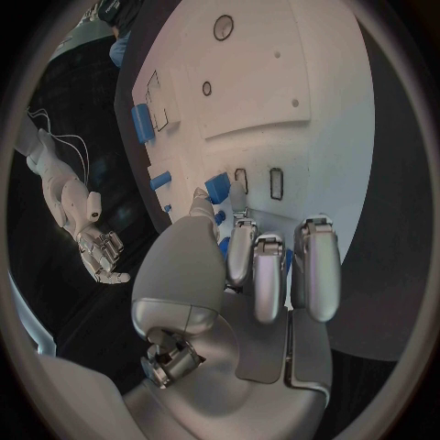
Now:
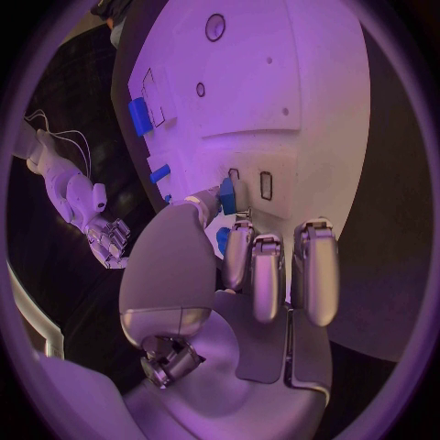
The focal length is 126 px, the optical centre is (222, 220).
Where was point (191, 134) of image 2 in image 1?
[194, 137]
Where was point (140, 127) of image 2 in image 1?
[142, 133]
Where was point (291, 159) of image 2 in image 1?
[302, 152]
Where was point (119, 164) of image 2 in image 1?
[119, 177]
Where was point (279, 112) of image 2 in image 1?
[288, 104]
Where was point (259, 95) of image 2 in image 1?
[268, 89]
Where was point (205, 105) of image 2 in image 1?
[211, 104]
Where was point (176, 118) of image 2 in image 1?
[179, 122]
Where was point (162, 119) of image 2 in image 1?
[166, 122]
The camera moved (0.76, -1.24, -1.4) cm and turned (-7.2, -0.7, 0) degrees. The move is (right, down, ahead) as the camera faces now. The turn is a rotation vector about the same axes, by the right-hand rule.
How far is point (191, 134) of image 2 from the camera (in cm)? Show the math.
In image 1: (194, 137)
Lens distortion: too large to triangulate
Depth: about 15.2 cm
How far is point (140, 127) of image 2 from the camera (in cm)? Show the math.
In image 1: (142, 133)
Lens distortion: too large to triangulate
Depth: about 18.0 cm
